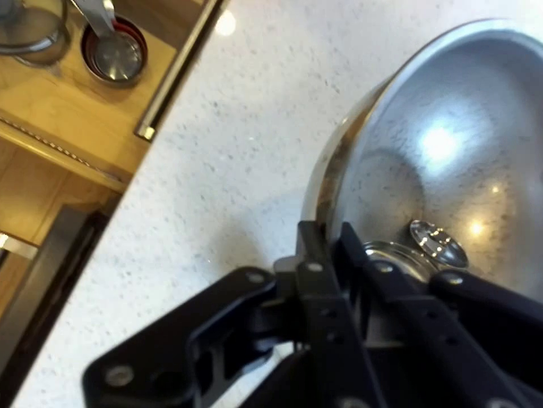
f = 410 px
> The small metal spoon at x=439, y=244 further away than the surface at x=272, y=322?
yes
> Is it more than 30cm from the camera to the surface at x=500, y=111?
no
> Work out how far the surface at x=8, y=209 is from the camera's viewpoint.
~102.4cm
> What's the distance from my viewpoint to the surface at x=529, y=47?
~17.2cm
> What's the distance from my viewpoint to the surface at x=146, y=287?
~27.9cm
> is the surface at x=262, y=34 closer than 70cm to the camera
yes
